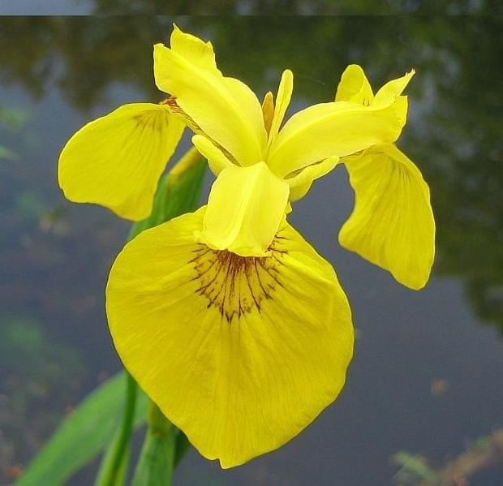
**Not the length, the width: how wide is the large lower fall petal at column 230, row 337? No need to be exact.**
2 inches wide.

